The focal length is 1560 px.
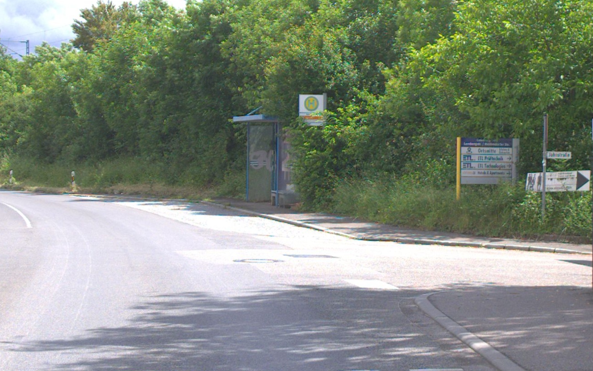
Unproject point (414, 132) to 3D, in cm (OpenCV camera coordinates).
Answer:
(325, -144, 4280)

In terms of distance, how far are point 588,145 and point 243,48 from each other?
23.2 meters

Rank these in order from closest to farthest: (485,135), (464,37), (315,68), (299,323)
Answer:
(299,323), (485,135), (464,37), (315,68)

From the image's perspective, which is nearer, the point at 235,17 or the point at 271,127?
the point at 271,127

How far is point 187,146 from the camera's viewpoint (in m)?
67.7

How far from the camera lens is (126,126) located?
77278mm

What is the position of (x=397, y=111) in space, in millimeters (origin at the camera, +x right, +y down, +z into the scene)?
(2793, -2034, 43457)

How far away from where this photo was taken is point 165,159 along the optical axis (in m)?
72.9

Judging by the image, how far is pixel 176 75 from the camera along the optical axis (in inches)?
2487

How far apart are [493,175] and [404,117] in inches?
312

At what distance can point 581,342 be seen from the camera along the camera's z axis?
12.3 m

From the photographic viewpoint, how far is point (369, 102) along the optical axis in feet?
152

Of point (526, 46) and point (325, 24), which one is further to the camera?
point (325, 24)

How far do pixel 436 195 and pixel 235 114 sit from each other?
83.1ft

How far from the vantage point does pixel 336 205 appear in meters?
45.0

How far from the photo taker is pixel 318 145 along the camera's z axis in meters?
45.5

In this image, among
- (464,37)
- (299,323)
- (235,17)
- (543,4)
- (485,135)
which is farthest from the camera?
(235,17)

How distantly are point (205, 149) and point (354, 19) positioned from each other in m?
20.5

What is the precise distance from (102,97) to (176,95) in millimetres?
16254

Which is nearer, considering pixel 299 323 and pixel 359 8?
pixel 299 323

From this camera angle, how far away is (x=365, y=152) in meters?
44.7

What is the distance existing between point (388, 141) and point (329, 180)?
2542 millimetres

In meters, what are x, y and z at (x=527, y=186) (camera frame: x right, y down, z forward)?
(5.17, 0.01, 35.00)
